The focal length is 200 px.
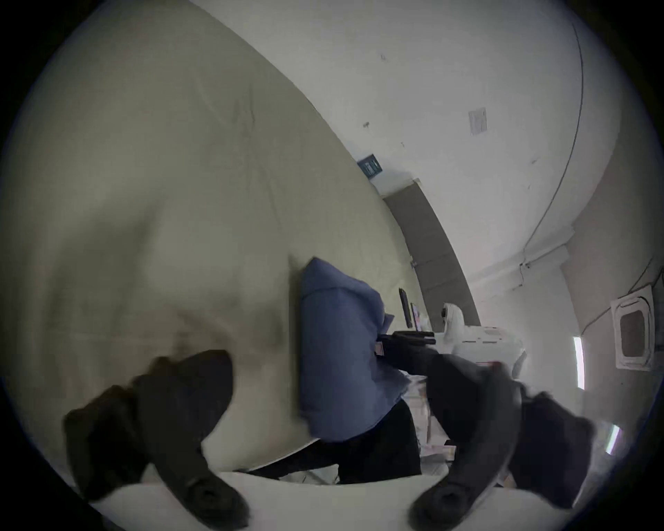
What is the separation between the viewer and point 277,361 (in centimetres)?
14.7

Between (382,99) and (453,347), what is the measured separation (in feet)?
3.919

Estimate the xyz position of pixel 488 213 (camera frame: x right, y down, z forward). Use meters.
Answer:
(1.859, -0.628, 1.806)

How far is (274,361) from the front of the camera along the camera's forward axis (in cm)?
14.4

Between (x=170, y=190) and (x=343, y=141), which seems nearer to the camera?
(x=170, y=190)

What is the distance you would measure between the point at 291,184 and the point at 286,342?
20.6cm

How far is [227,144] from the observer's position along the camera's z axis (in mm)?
164

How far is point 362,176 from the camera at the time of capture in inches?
37.76

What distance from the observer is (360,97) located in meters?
0.790

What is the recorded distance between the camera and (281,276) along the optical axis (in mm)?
186

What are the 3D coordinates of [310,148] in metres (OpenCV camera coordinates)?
(-0.050, -0.266, 0.389)

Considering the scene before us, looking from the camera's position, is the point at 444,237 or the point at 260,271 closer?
the point at 260,271

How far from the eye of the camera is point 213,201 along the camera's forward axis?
139 mm

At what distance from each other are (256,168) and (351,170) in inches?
26.34

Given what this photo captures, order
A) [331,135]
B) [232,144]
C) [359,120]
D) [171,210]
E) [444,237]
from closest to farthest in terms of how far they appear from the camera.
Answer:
[171,210] < [232,144] < [331,135] < [359,120] < [444,237]

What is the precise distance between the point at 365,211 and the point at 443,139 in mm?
1054

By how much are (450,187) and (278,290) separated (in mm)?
1827

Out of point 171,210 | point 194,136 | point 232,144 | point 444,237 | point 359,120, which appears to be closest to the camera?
point 171,210

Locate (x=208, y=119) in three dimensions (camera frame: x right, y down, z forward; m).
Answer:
(-0.135, -0.160, 0.144)

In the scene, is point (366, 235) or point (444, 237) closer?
point (366, 235)

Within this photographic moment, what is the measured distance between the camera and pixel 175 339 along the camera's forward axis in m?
0.084

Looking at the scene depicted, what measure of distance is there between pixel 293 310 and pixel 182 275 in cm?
10.8

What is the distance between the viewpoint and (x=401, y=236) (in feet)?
3.734
